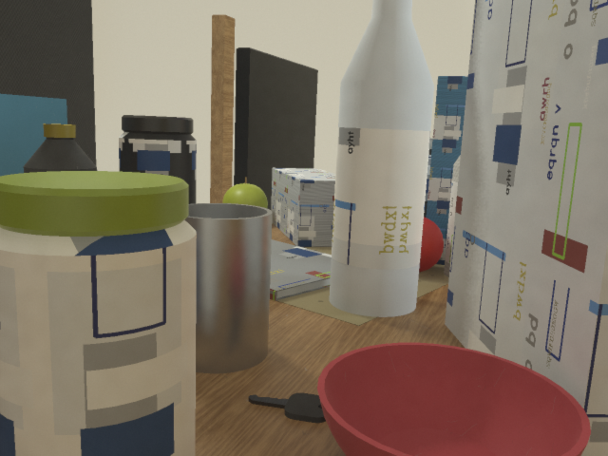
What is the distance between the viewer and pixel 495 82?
34.6 cm

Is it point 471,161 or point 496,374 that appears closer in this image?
point 496,374

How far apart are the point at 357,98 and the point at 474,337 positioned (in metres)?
0.20

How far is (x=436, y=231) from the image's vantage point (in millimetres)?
565

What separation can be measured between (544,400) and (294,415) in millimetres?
121

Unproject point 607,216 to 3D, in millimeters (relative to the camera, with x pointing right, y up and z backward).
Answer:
(127, 5, -226)

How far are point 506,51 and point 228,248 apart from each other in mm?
206

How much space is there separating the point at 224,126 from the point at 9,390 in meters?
3.19

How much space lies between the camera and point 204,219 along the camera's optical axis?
313mm

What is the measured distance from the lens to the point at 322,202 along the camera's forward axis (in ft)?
2.23

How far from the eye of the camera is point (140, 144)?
1.527 feet

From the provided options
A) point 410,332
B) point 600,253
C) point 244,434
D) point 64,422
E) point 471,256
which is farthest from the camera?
point 410,332

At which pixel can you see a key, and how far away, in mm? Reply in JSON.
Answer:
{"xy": [294, 406], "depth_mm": 289}

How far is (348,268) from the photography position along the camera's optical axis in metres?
0.44

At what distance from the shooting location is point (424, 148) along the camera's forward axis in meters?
0.43

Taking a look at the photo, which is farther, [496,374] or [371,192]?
[371,192]

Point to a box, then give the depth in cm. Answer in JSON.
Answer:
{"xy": [304, 205], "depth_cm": 67.4}

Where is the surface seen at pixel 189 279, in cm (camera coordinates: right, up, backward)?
(-4.2, -1.9, -19.9)

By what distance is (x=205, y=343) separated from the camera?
1.070 ft
